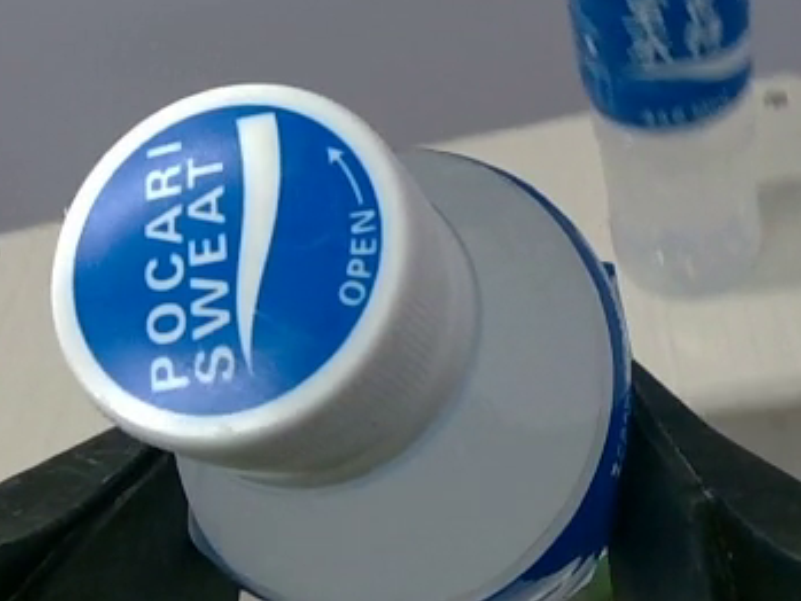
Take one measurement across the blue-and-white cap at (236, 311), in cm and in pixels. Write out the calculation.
Real size ≈ 3.0 cm
Endpoints: (106, 411), (409, 180)
Size in pixels = √((409 - 106)² + (411 - 180)²) = 381 px
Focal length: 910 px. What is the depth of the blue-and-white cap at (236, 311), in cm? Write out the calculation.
Distance = focal length × real size / size in pixels = 910 × 3.0 / 381 = 7.2 cm
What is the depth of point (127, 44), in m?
0.626
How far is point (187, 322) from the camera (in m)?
0.071
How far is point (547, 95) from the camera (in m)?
0.659
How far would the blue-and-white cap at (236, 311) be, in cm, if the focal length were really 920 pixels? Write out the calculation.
Distance = focal length × real size / size in pixels = 920 × 3.0 / 381 = 7.2 cm
